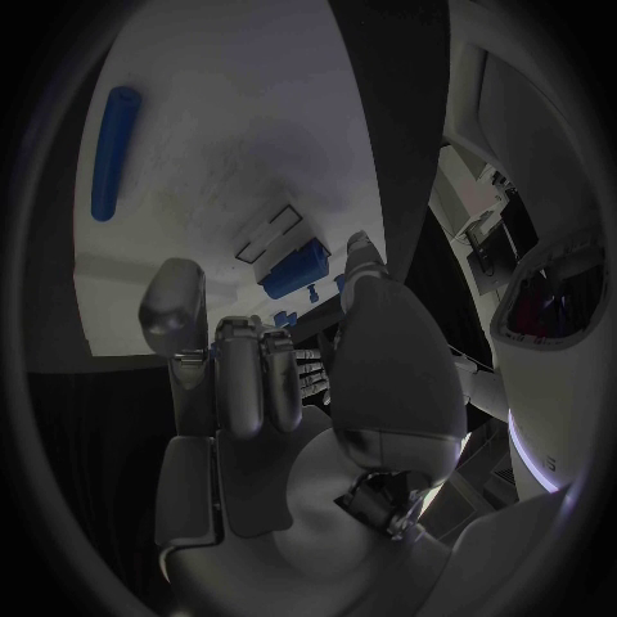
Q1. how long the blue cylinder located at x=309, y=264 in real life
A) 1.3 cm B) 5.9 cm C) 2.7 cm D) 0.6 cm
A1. B)

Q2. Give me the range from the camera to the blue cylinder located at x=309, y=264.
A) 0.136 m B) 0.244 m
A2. A)

